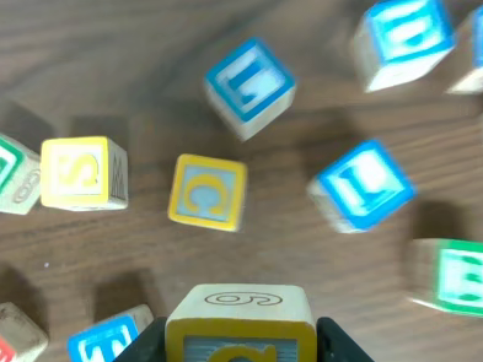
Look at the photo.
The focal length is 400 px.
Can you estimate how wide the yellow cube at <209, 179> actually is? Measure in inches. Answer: It measures about 1.2 in.
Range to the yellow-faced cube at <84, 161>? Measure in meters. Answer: It's roughly 0.177 m from the lens.
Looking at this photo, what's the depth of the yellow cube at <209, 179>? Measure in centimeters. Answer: Its depth is about 17.5 cm.
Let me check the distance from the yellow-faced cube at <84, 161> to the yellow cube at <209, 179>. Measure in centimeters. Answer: Around 5.6 cm.
